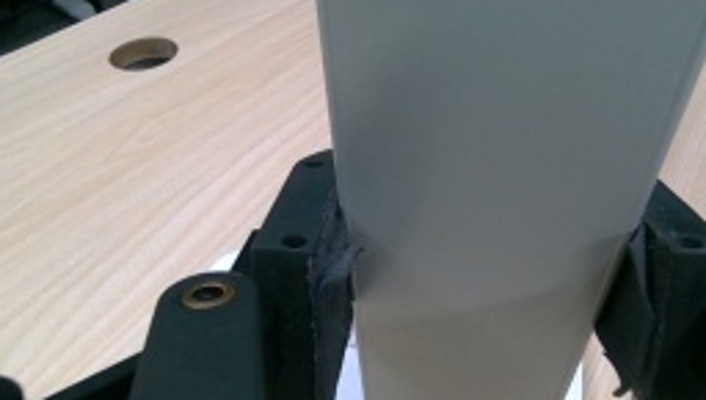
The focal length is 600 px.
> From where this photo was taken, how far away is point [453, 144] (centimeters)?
Maybe 7.2 centimeters.
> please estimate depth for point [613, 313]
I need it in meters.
That's 0.086 meters.
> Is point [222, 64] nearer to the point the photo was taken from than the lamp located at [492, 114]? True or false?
False
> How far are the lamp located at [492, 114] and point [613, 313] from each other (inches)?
I get 1.6 inches.
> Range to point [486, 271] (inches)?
It's about 3.4 inches away.
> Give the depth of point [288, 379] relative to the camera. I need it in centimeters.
Approximately 8.1 centimeters.
